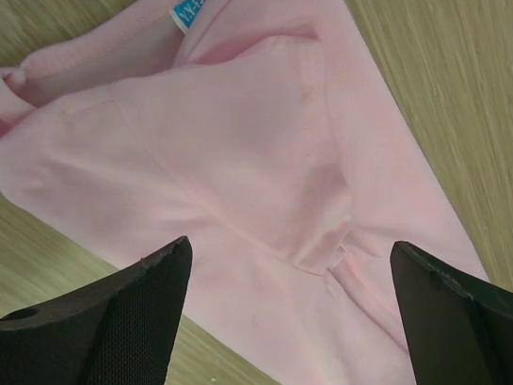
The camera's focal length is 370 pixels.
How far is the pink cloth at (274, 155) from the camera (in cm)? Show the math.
Actual size ≈ 20.9 cm
Edges: (191, 278), (359, 32)
Size in the image = √((359 − 191)² + (278 − 32)²) = 298 px
Distance from the camera = focal length × actual size ÷ size in the image = 370 × 20.9 ÷ 298 = 25.9 cm
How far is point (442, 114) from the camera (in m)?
0.318
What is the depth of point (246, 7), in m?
0.219
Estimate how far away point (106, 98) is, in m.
0.201
